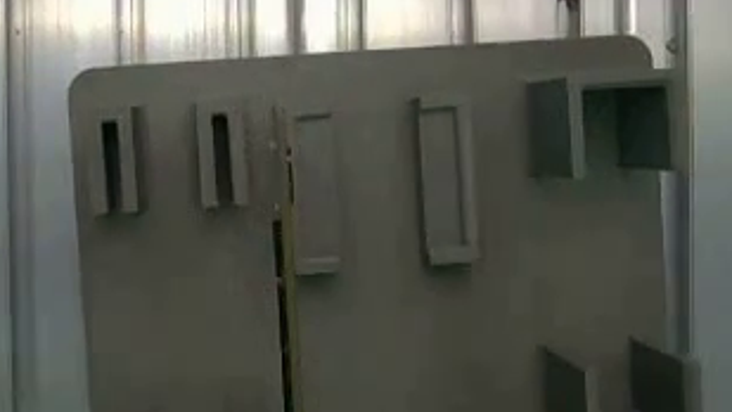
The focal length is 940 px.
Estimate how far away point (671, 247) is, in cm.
34.5
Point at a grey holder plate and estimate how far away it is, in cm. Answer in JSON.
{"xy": [484, 245], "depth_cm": 33.1}
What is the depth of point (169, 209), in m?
0.327
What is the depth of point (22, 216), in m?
0.337
